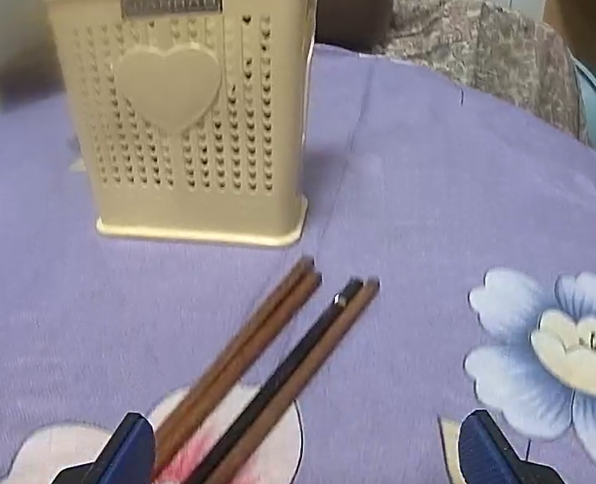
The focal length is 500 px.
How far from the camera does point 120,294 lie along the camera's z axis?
0.254 meters

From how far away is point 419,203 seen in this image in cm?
33.3

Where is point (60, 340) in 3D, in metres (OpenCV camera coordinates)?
(-0.119, 0.047, 0.223)

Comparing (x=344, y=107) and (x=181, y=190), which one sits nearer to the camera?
(x=181, y=190)

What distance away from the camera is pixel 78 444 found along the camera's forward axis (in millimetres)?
175

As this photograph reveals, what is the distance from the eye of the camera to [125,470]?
91 mm

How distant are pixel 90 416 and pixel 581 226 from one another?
0.328m

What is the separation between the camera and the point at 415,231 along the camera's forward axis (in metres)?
0.304

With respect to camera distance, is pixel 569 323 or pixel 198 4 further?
pixel 569 323

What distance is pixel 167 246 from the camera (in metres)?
0.290

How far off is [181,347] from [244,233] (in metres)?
0.090

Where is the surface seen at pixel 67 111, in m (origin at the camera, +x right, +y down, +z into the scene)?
(-0.261, -0.152, 0.506)

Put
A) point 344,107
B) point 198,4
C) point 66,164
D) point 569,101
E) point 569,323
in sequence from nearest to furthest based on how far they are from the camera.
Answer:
point 198,4 < point 569,323 < point 66,164 < point 344,107 < point 569,101

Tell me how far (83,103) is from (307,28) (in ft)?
0.418

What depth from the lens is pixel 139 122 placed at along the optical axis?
25.4cm

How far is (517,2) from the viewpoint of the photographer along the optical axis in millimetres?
1109

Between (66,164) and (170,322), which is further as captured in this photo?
(66,164)

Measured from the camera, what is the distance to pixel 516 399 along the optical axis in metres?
0.196

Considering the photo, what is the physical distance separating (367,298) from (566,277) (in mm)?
129

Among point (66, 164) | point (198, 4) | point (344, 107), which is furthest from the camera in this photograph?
point (344, 107)

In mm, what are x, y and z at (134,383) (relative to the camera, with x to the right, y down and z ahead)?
(-73, 61, 204)

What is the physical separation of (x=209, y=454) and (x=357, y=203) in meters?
0.204

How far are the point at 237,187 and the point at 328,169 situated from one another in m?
0.115
